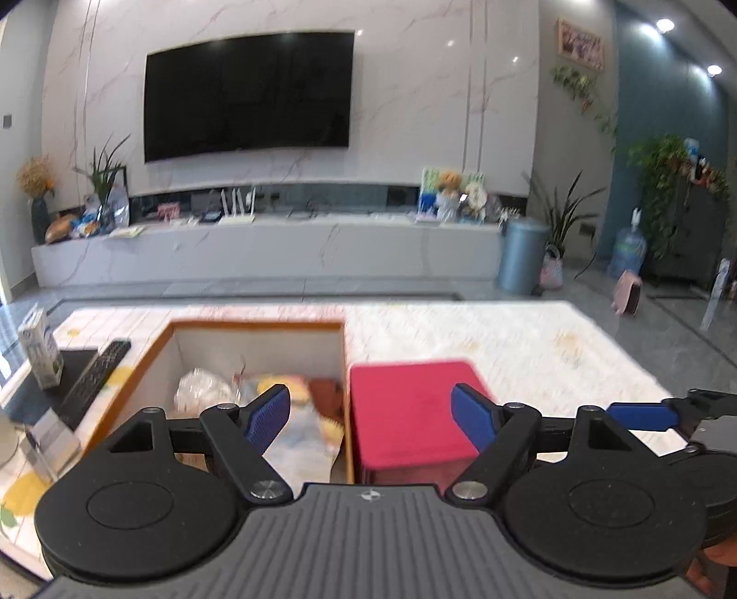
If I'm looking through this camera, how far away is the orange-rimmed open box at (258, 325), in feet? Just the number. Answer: 1.2
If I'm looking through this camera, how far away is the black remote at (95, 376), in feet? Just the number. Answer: 1.3
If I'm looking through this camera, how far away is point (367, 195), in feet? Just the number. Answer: 6.2
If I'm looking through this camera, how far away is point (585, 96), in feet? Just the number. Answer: 5.4
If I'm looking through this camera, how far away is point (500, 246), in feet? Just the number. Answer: 5.9
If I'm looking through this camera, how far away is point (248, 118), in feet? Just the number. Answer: 5.0
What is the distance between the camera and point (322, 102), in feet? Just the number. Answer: 5.0
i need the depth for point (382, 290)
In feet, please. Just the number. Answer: 5.6
